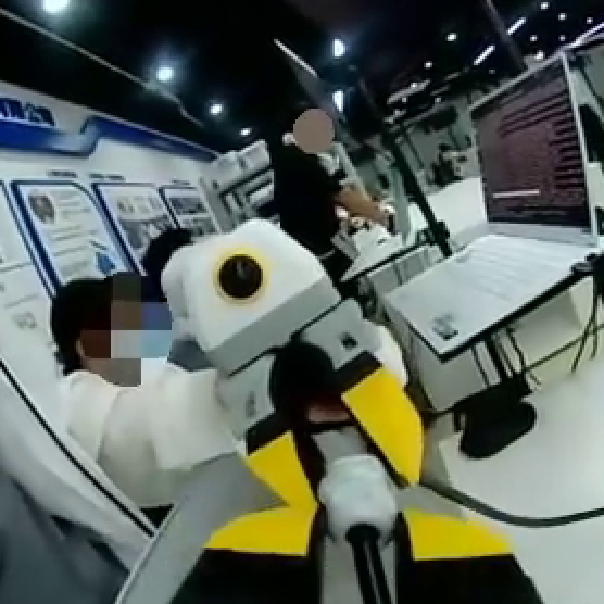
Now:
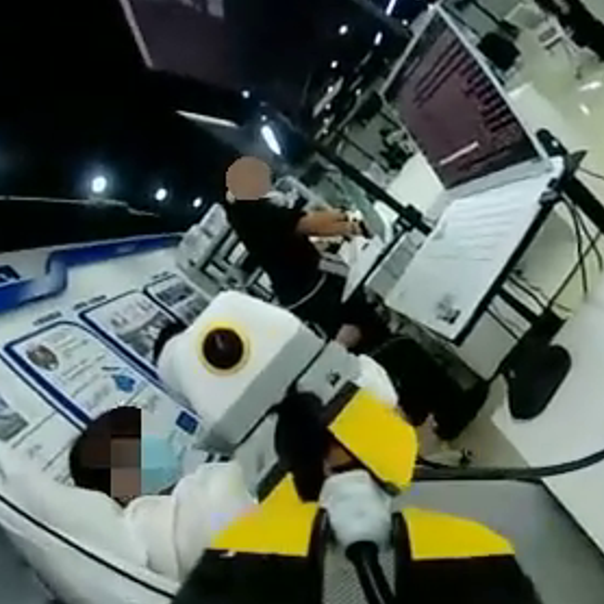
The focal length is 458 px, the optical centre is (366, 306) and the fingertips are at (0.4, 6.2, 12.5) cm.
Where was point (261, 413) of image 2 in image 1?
[260, 351]
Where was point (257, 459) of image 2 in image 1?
[247, 399]
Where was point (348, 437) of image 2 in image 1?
[362, 413]
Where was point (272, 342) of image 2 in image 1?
[290, 285]
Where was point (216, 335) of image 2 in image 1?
[238, 261]
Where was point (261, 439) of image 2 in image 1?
[254, 379]
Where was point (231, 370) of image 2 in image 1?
[242, 300]
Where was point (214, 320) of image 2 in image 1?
[241, 245]
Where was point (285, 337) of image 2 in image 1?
[303, 285]
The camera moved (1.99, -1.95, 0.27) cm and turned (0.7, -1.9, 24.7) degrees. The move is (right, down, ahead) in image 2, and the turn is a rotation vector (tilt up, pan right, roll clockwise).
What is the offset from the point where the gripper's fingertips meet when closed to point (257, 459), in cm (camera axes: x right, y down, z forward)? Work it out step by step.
Match in image 1: (247, 399)
Lens distortion: too large to triangulate
Depth by eye ≈ 20.9 cm
Right of the camera ≈ -5.3 cm
Down from the camera ≈ 7.4 cm
Offset = (right, down, depth) − fingertips = (-5.3, 7.4, 20.9) − (0.4, 6.2, 12.5) = (-5.7, 1.2, 8.4) cm
Between the fingers? no
